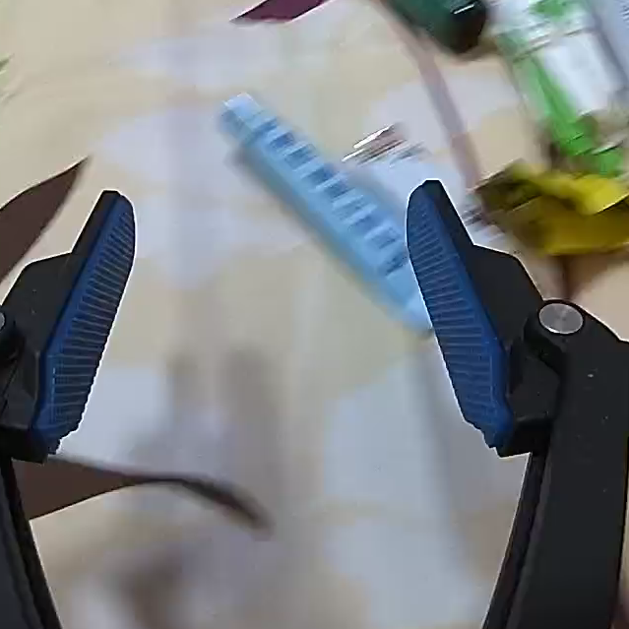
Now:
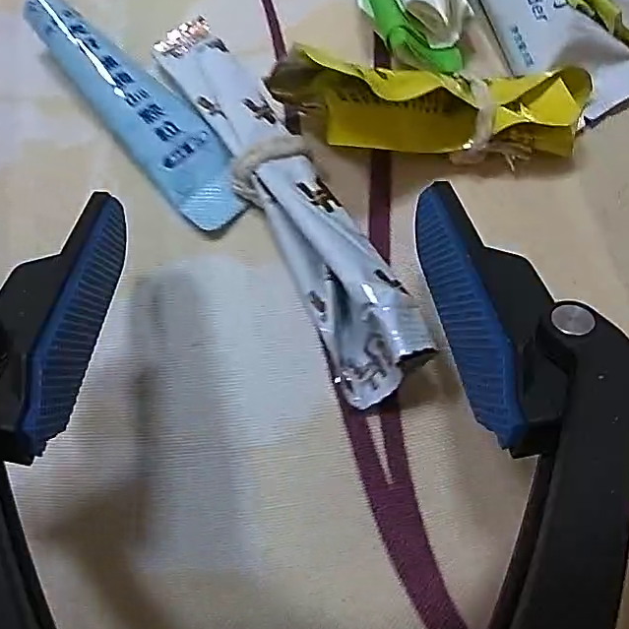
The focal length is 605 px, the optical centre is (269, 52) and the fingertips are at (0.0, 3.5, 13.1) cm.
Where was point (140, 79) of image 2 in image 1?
[353, 188]
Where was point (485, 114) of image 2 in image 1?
out of view
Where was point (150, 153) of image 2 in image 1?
[367, 262]
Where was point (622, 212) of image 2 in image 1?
out of view
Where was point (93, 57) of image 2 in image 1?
[304, 168]
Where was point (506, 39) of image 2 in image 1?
out of view
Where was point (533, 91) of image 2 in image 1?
out of view
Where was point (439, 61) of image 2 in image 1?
[602, 163]
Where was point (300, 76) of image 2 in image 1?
[504, 187]
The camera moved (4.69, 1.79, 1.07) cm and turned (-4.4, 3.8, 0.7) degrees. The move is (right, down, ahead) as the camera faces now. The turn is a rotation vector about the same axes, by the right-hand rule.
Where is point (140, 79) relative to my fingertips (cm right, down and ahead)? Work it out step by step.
Same point in image 1: (353, 188)
Lens distortion: small
Without the rotation = (353, 188) rotated by (4.4, -3.8, -0.7) degrees = (313, 138)
Shift in x = 313 − 140 = 173 px
Pixels from centre = 313 − 269 = 44 px
Depth = (focal length × move right − pixels from centre × move ahead) / shift = (605 × 4.69 − 44 × 1.07) / 173 = (2837.45 − 47.08) / 173 = 2790.37 / 173 = 16.1 cm
Right of the camera = (x − centre x) × depth / focal length = (140 − 269) × 16.1 / 605 = -3.4 cm
Down from the camera = (y − centre y) × depth / focal length = (79 − 52) × 16.1 / 605 = 0.7 cm
From the fingertips = (right, down, depth) − fingertips = (-3.4, 0.7, 16.1) − (0.0, 3.5, 13.1) = (-3.4, -2.8, 3.0) cm
Between the fingers? no
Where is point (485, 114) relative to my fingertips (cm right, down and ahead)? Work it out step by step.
Same point in image 1: out of view, so can't triangulate
Depth ≈ 14.0 cm
Right of the camera ≈ 5.3 cm
Down from the camera ≈ 1.5 cm
From the fingertips = (right, down, depth) − fingertips = (5.3, 1.5, 14.0) − (0.0, 3.5, 13.1) = (5.3, -2.0, 0.9) cm
Between the fingers? no
